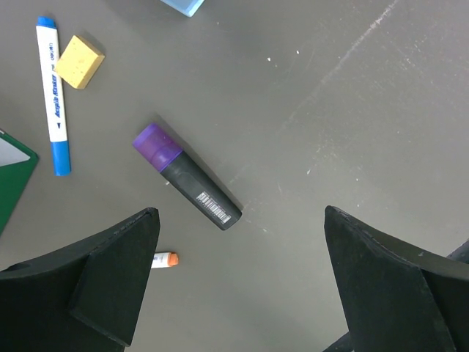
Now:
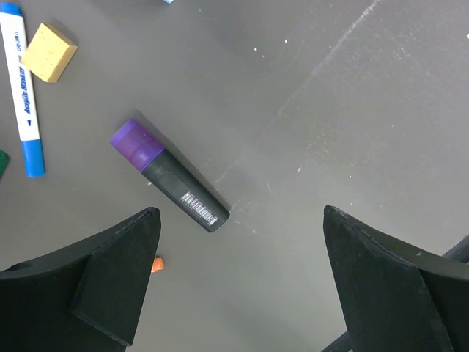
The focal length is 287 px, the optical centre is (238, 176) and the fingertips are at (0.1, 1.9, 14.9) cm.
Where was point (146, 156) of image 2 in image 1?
[166, 158]
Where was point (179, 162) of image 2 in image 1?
[195, 164]
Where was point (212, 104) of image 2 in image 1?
[227, 110]
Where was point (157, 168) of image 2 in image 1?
[176, 169]
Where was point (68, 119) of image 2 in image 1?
[94, 122]
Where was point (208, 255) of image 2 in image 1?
[221, 252]
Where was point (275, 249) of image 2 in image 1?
[284, 247]
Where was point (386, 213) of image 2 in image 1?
[392, 215]
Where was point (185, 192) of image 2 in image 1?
[200, 192]
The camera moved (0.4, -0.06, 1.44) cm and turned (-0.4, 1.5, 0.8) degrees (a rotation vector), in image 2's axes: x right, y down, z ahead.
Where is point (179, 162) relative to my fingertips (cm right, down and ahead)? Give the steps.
Match in image 1: (195, 164)
Lens distortion: small
Corrected for the turn = (195, 164) rotated by (0.4, -1.5, -0.8) degrees = (187, 163)
Parallax in x = 187 - 179 = 8 px, too small to triangulate
Depth ~ 21.7 cm
Right of the camera = (x - centre x) * depth / focal length = (179 - 238) * 21.7 / 287 = -4.5 cm
Down from the camera = (y - centre y) * depth / focal length = (162 - 176) * 21.7 / 287 = -1.1 cm
From the fingertips = (right, down, depth) - fingertips = (-4.5, -1.1, 21.7) - (0.1, 1.9, 14.9) = (-4.6, -3.0, 6.8) cm
Between the fingers? no
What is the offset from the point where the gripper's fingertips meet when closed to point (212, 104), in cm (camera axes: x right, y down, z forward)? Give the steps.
Match in image 1: (227, 110)
Lens distortion: small
Corrected for the turn = (227, 110) rotated by (0.4, -1.5, -0.8) degrees = (219, 108)
Parallax in x = 219 - 212 = 7 px, too small to triangulate
Depth ~ 21.0 cm
Right of the camera = (x - centre x) * depth / focal length = (212 - 238) * 21.0 / 287 = -1.9 cm
Down from the camera = (y - centre y) * depth / focal length = (104 - 176) * 21.0 / 287 = -5.3 cm
From the fingertips = (right, down, depth) - fingertips = (-1.9, -5.3, 21.0) - (0.1, 1.9, 14.9) = (-2.0, -7.2, 6.1) cm
Between the fingers? no
